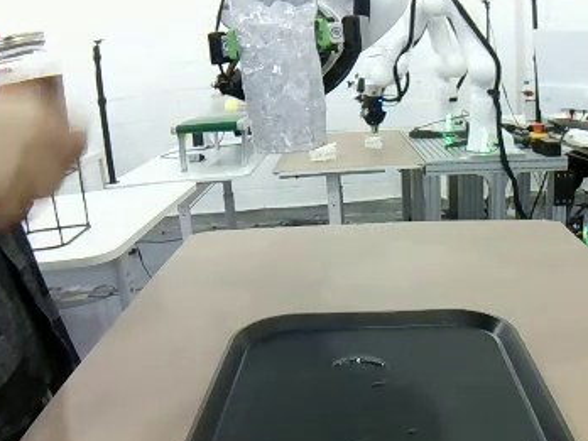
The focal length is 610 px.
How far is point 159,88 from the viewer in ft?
11.840

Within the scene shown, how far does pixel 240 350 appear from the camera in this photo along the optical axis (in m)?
0.554

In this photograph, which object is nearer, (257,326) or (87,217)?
(257,326)

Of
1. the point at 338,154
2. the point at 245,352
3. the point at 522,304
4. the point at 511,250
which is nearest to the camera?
the point at 245,352

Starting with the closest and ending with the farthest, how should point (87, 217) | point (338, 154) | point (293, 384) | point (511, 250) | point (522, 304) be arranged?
point (293, 384)
point (522, 304)
point (511, 250)
point (87, 217)
point (338, 154)

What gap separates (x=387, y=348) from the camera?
538 millimetres

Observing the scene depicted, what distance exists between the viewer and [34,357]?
0.587 metres

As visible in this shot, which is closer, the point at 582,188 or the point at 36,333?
the point at 36,333

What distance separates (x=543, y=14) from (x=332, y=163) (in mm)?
1786

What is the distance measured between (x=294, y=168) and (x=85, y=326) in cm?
139.6

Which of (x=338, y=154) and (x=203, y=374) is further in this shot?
(x=338, y=154)

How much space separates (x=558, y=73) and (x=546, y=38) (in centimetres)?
15.9

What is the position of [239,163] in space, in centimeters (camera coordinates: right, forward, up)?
(-22.8, 253.3, 24.0)

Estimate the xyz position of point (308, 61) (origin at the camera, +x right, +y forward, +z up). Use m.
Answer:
(0.009, 0.427, 0.113)

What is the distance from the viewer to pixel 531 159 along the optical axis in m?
2.192

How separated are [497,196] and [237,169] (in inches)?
41.75

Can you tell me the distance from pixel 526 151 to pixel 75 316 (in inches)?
91.84

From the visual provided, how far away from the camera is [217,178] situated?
230.8 cm

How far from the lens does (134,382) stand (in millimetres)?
521

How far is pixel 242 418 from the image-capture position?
1.482ft

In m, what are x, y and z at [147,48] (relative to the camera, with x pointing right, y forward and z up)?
(-0.882, 3.549, 1.051)

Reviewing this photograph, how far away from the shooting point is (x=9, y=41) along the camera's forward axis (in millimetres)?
932

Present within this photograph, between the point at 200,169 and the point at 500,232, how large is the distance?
1.785 m
